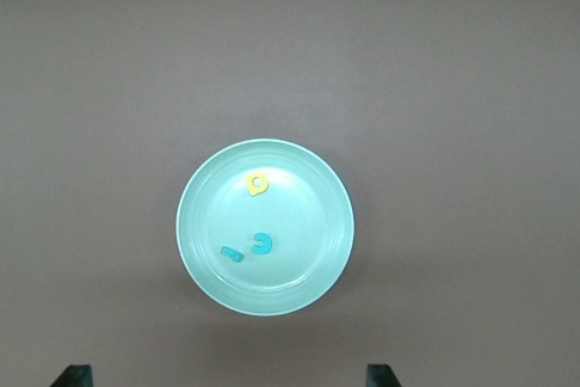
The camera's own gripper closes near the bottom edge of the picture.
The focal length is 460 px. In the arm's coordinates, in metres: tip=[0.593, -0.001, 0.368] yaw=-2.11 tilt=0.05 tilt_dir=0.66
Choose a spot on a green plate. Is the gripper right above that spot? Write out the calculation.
Green plate: at (271, 189)
Spot straight below the gripper: (267, 231)
Gap right in the picture ≈ 0.005 m
Gap up in the picture ≈ 0.048 m
Picture right, in the arm's axes = (cos(yaw), sin(yaw)) = (cos(-2.11), sin(-2.11)) = (-0.513, -0.858)
Picture up, in the arm's axes = (-sin(yaw), cos(yaw)) = (0.858, -0.513)
Move = gap right * picture right + gap up * picture up = 0.005 * (-0.513, -0.858) + 0.048 * (0.858, -0.513) = (0.039, -0.029) m
Goal = tip + move = (0.593, -0.001) + (0.039, -0.029) = (0.632, -0.030) m
Distance to move = sqrt(0.039^2 + (-0.029)^2) = 0.049 m
Lined up (within 0.02 m)? 0.049 >= 0.02, so no
